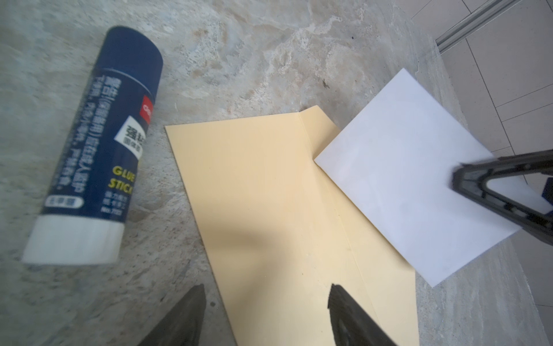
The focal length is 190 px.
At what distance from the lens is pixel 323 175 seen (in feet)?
0.55

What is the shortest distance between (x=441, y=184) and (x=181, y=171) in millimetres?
180

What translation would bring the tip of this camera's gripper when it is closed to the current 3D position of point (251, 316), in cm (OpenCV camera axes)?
(-0.8, 1.9, 1.5)

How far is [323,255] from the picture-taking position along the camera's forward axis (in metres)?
0.14

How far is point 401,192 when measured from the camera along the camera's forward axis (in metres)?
0.15

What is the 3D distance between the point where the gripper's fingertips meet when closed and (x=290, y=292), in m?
0.04

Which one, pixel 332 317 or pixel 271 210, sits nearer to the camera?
pixel 332 317

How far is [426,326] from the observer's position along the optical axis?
0.19 meters

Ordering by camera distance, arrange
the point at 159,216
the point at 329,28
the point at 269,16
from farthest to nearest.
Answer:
1. the point at 329,28
2. the point at 269,16
3. the point at 159,216

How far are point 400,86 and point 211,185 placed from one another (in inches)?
5.79

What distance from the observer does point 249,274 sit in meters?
0.12

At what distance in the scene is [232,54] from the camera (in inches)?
5.91

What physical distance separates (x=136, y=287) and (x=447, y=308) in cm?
30.9

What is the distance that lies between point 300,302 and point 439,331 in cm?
18.9

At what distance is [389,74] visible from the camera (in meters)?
0.30

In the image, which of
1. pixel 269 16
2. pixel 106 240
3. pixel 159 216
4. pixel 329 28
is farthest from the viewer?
pixel 329 28

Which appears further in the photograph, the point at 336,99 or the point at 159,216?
the point at 336,99

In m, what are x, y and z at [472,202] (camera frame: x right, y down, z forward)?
(0.147, 0.012, 0.138)

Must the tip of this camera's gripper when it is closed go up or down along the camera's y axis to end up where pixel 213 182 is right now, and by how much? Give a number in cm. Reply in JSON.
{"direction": "up", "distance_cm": 5.2}

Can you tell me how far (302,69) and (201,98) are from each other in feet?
0.38

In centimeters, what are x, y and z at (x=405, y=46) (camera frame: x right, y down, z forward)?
(27.1, -25.2, 37.8)

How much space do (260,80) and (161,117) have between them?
85mm

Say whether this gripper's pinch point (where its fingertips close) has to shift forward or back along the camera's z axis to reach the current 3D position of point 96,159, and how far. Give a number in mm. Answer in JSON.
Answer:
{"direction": "back", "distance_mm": 23}

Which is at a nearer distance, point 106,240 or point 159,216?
point 106,240

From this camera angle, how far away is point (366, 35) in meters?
0.29

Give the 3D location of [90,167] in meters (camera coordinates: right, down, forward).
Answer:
(-0.064, -0.006, 0.070)

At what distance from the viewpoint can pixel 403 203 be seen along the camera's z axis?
0.15 metres
